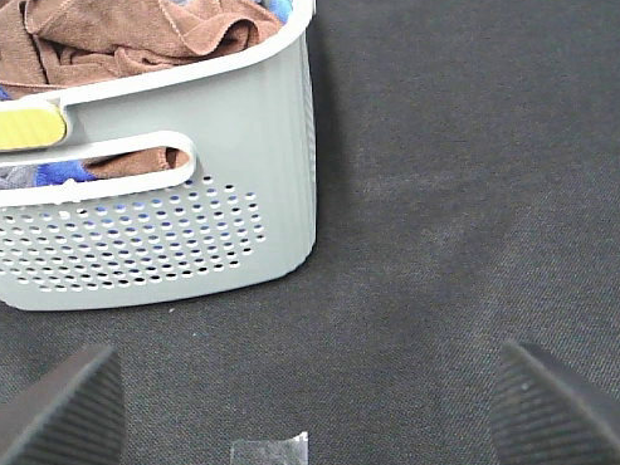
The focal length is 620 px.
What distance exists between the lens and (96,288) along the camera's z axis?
401 mm

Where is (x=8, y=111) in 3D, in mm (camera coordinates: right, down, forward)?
(-132, -53, 272)

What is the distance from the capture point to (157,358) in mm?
404

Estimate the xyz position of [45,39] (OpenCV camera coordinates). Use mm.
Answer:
(-202, -148, 475)

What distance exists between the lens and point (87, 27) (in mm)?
458

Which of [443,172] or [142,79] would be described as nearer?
[142,79]

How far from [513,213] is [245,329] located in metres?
0.210

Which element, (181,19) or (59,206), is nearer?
(59,206)

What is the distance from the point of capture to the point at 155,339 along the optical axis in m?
0.413

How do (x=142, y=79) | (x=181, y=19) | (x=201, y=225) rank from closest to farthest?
(x=142, y=79)
(x=201, y=225)
(x=181, y=19)

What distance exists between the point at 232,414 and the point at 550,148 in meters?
0.315

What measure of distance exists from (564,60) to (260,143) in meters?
0.358

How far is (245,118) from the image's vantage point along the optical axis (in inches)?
12.11

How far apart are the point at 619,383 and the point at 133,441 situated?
0.286m

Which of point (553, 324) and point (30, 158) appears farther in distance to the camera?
point (553, 324)

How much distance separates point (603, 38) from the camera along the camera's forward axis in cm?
57.0

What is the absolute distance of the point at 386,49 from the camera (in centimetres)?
59.0

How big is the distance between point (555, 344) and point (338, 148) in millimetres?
226

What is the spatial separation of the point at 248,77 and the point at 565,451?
0.230m

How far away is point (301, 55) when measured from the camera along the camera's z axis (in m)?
0.315

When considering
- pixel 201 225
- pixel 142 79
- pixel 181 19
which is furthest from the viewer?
pixel 181 19

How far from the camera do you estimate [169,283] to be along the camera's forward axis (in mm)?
402

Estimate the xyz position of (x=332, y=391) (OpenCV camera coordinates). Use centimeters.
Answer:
(1.4, 9.7, 37.9)
